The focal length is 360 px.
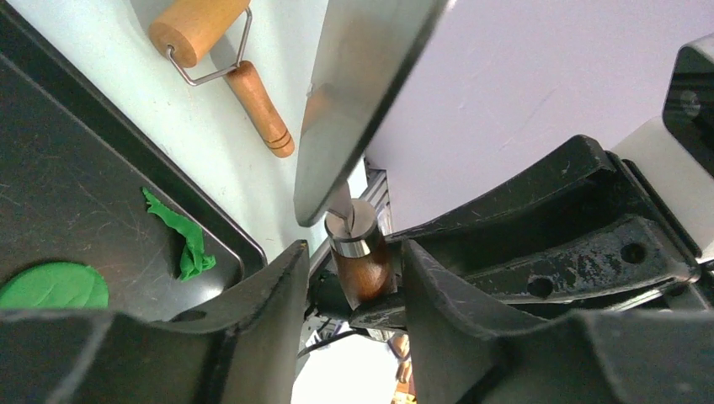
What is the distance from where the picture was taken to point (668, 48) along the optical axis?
0.47 meters

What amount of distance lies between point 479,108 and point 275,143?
1.237 ft

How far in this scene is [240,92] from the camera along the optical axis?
351mm

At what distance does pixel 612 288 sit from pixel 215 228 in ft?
1.04

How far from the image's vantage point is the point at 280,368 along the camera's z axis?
118 mm

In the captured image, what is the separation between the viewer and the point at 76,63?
238 millimetres

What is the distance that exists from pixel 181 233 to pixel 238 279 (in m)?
0.10

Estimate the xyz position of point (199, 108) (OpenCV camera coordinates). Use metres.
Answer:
(-0.146, -0.087, 0.330)

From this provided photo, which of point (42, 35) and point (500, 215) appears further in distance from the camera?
point (42, 35)

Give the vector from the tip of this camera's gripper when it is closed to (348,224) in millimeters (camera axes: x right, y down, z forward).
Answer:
(-2, -10, -24)

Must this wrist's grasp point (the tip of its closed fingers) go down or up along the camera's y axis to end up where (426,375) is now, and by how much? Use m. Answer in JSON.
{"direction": "down", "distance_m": 0.039}

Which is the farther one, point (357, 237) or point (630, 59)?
point (630, 59)

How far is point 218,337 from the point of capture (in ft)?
0.21

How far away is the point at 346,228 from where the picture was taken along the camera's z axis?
126 millimetres

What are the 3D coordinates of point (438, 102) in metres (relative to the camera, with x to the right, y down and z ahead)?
(0.139, -0.178, 0.638)

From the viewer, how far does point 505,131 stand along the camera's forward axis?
0.62 metres

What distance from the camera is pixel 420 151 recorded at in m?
0.70

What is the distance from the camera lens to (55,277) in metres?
0.23

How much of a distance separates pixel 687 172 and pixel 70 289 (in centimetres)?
34.5

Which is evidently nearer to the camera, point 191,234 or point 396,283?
point 396,283

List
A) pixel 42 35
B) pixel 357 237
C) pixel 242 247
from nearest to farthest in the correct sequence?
pixel 357 237 < pixel 42 35 < pixel 242 247

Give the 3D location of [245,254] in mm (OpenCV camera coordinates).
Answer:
(-122, 55, 386)

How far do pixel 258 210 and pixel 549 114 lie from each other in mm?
474

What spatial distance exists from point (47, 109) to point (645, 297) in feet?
1.07

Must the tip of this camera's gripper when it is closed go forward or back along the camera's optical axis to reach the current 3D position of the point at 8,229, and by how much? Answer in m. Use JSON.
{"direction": "forward", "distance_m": 0.064}

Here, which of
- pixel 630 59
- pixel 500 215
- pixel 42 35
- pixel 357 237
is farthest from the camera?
pixel 630 59

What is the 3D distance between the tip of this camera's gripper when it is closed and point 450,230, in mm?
47
